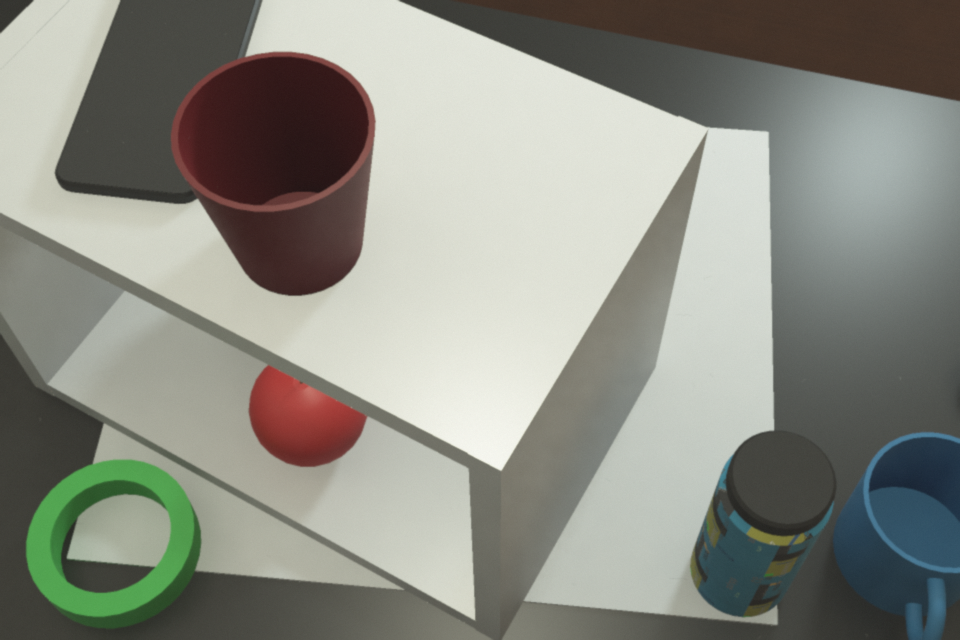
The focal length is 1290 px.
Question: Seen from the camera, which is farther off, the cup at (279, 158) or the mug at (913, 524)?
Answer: The mug, it's more distant.

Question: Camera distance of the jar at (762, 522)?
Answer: Looks like 68.6 centimetres.

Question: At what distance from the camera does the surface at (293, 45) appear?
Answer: 71.2 centimetres or so.

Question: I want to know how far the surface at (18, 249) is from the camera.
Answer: Around 78.8 centimetres.

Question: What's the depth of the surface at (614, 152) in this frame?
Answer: 67.2 centimetres or so.

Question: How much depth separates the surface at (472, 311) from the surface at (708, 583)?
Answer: Close to 16.6 centimetres.

